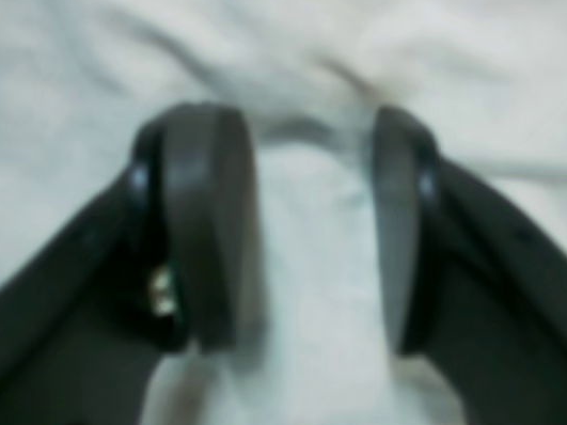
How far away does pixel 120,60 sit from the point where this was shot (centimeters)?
12.8 cm
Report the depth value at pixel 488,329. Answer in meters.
0.078 m
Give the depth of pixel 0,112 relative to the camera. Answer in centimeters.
13.3 cm
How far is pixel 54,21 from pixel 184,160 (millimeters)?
63 mm
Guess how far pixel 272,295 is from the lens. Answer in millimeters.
129 mm
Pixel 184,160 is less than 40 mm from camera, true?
no
